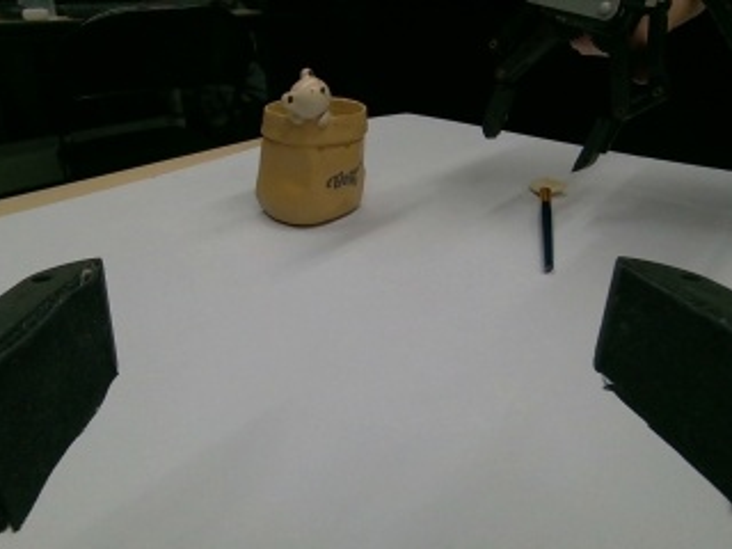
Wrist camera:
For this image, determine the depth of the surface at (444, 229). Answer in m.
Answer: The surface at (444, 229) has a depth from the camera of 0.371 metres.
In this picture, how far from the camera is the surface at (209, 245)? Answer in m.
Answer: Measured from the camera, the surface at (209, 245) is 0.330 metres away.
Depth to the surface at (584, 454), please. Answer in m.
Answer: The surface at (584, 454) is at a depth of 0.197 metres.
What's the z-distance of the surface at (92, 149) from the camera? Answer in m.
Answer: The estimated depth of the surface at (92, 149) from the camera is 1.212 metres.
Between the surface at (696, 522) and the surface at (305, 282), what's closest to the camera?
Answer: Of the two, the surface at (696, 522) and the surface at (305, 282), the one nearest the camera is the surface at (696, 522).
